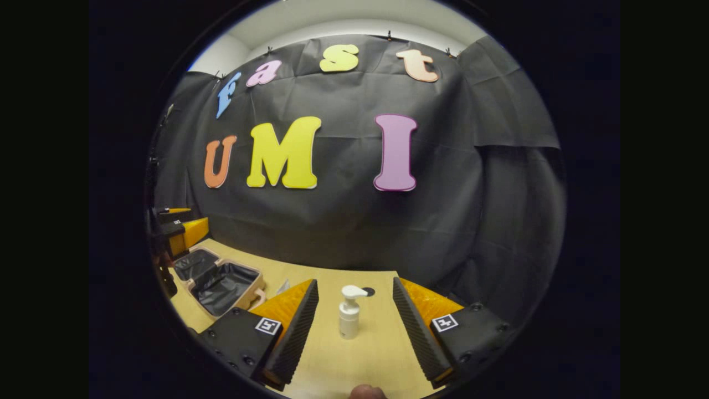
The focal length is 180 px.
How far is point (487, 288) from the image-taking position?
0.629m

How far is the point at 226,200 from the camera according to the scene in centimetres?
73.3

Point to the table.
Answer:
[360,354]

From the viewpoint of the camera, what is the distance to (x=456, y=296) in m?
0.791

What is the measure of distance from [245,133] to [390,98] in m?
0.683

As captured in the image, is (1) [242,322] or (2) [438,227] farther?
(2) [438,227]

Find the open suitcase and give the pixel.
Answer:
[221,282]

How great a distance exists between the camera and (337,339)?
0.355 m

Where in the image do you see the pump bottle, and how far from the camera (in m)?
[349, 313], 0.324 m

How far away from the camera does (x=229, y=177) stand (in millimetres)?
710

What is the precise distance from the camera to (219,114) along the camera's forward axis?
67.5 centimetres

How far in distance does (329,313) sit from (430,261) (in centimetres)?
50.3

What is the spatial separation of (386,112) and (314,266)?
30.63 inches

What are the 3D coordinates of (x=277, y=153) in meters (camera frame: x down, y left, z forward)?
(-0.292, 0.299, 0.663)

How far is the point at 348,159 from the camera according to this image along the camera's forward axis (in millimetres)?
628

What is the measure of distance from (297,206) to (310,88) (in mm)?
622

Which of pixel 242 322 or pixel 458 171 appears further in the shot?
pixel 458 171

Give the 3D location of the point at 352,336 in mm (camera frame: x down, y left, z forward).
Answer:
(336, -4, 355)

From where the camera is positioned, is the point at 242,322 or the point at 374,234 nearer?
the point at 242,322

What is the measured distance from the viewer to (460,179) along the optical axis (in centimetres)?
67.5
